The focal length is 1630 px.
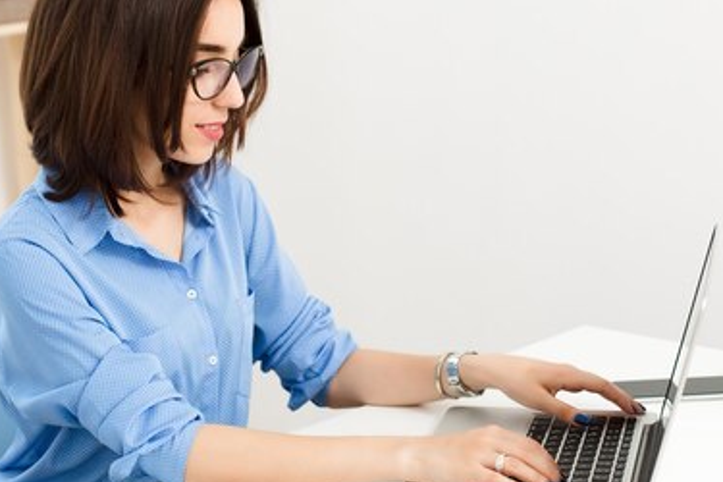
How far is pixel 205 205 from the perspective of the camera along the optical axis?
1912 mm

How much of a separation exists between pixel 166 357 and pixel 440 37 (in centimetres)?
113

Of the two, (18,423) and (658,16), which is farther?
(658,16)

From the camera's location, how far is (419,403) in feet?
6.31

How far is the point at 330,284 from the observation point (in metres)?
3.04

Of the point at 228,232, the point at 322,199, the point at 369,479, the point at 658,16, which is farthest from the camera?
the point at 322,199

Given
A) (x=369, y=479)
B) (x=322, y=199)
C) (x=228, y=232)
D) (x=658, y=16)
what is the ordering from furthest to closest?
(x=322, y=199) > (x=658, y=16) > (x=228, y=232) > (x=369, y=479)

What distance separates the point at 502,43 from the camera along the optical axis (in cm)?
269

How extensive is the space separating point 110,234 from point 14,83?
5.41ft

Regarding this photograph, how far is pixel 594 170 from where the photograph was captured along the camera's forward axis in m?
2.60

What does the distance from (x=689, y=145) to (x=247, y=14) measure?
90cm

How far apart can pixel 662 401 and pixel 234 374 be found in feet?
1.62

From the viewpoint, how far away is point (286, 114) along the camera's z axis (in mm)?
3035

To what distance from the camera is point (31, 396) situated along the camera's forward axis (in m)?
1.77

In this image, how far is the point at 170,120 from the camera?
175cm

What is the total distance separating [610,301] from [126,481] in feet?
3.51

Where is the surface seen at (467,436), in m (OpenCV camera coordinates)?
(0.10, 0.19, 1.61)

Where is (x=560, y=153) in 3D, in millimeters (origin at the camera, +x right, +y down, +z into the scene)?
(322, -142, 2644)

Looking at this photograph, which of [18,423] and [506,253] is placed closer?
[18,423]

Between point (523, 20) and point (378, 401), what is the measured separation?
0.93m

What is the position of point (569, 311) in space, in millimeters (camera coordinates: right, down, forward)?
(341, 115, 2678)

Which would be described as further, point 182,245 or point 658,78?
point 658,78

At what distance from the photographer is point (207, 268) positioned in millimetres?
1892
